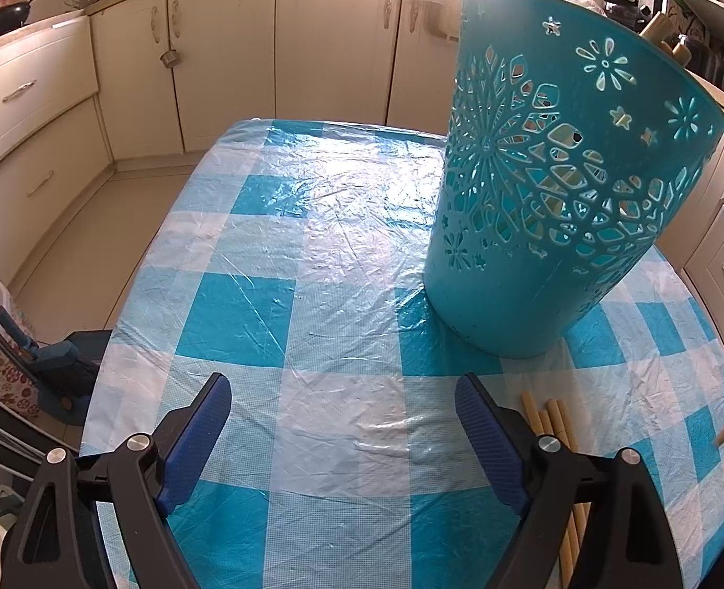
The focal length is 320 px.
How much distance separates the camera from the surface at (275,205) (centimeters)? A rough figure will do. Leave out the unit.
22
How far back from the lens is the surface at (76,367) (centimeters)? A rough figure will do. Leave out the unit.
31
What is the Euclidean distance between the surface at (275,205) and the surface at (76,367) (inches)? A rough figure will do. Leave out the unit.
16
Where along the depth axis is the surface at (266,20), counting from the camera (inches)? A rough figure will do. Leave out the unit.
26
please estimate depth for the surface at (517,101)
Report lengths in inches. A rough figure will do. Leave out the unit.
3
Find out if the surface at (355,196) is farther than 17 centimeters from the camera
Yep
